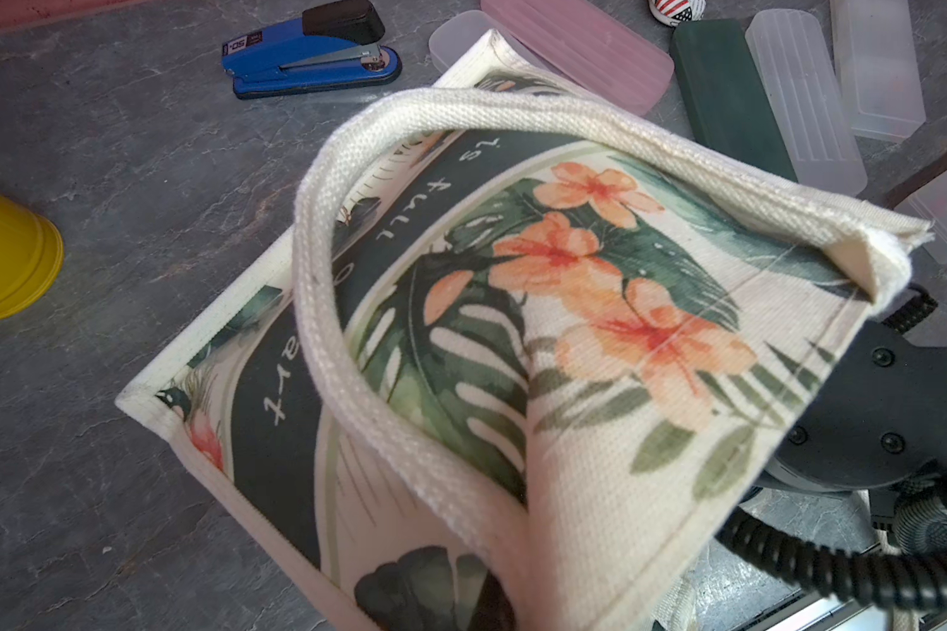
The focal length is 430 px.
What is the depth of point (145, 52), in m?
0.42
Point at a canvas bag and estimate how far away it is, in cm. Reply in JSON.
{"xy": [668, 356], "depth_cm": 9.8}
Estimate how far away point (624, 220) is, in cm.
13.1
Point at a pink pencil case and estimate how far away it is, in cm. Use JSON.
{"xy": [604, 56], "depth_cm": 43.0}
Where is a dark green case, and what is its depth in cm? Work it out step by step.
Pixel: (735, 127)
Edge pixels: (689, 119), (765, 92)
Size in pixels = sqrt((765 - 689)^2 + (119 - 92)^2) = 81 px
Physical size: about 8.0 cm
Distance from the camera = focal length * physical size / size in pixels = 430 * 8.0 / 81 = 42.5 cm
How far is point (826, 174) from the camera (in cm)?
40.1
